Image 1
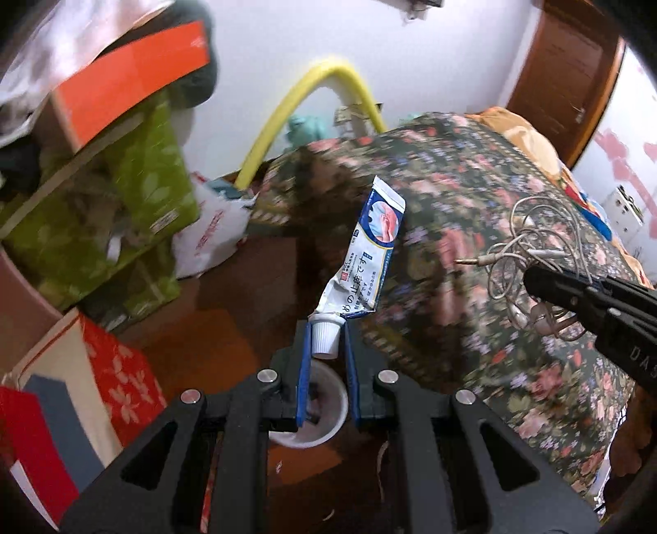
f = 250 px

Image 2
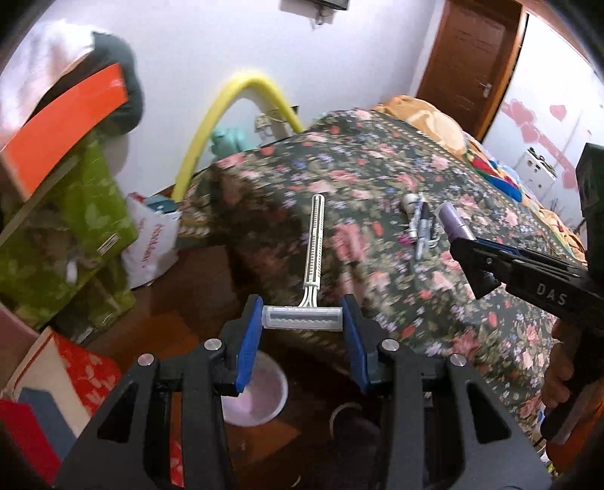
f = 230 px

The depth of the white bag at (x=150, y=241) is 664 mm.
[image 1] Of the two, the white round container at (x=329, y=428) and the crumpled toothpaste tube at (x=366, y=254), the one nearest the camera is the crumpled toothpaste tube.
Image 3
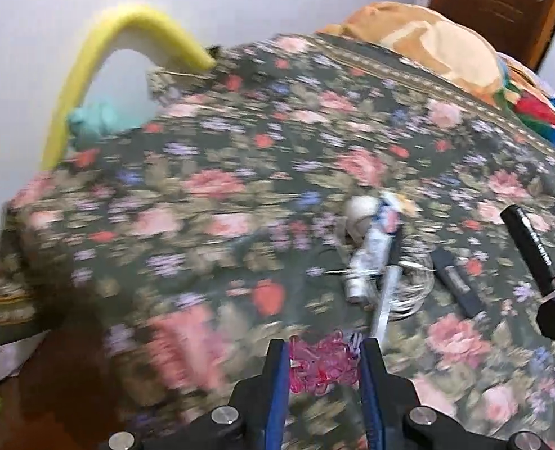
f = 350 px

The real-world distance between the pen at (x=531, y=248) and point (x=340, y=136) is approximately 325 mm.
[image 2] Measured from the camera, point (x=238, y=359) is 71 mm away.
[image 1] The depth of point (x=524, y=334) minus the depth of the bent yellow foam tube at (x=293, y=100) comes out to -558 mm.
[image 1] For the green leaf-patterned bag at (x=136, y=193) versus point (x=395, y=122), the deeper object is point (x=395, y=122).
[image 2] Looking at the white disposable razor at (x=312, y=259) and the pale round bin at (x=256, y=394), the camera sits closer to the white disposable razor.
